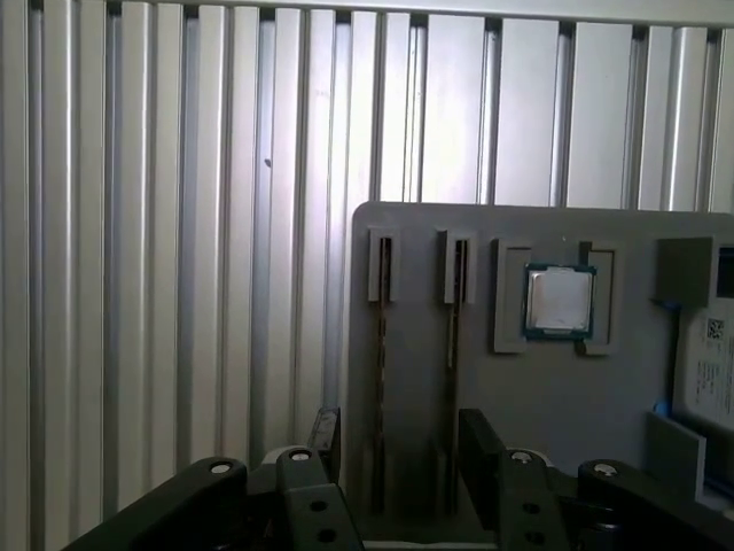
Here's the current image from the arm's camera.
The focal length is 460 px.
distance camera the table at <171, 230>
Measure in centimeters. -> 23.9 cm
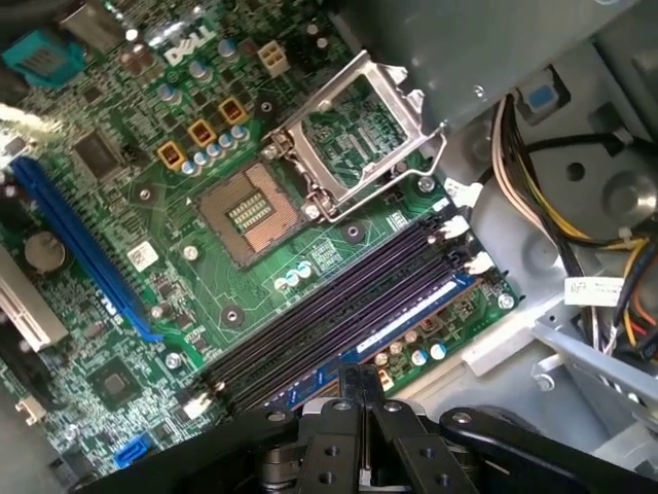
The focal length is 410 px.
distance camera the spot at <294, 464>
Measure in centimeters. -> 10.3 cm
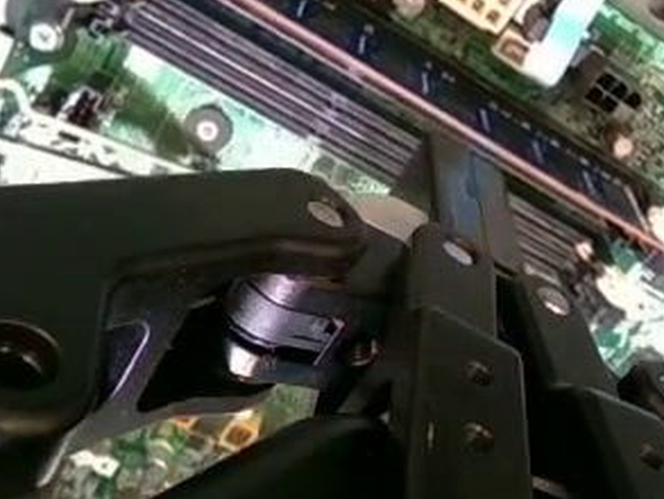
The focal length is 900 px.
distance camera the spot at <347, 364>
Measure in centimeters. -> 11.3 cm
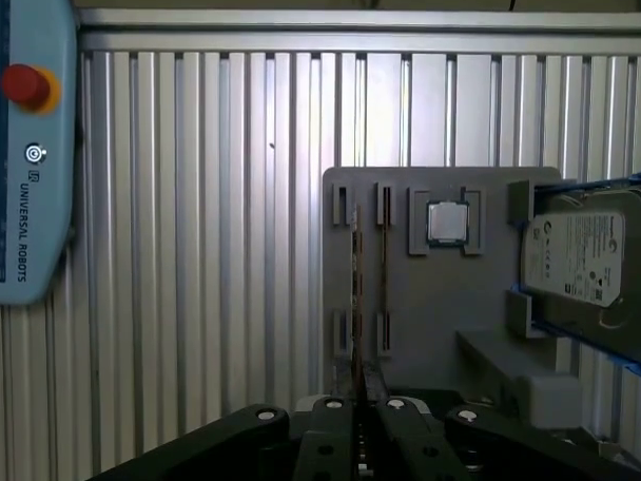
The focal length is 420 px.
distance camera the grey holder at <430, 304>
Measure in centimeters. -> 36.2 cm
